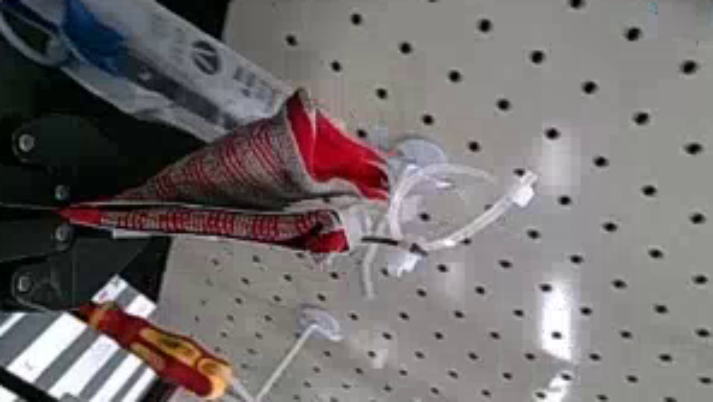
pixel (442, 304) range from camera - 36 cm
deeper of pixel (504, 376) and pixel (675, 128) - Pixel (504, 376)
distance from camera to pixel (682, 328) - 30 cm
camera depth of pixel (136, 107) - 29 cm
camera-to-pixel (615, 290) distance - 31 cm
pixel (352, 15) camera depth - 27 cm
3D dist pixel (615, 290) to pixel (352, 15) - 22 cm
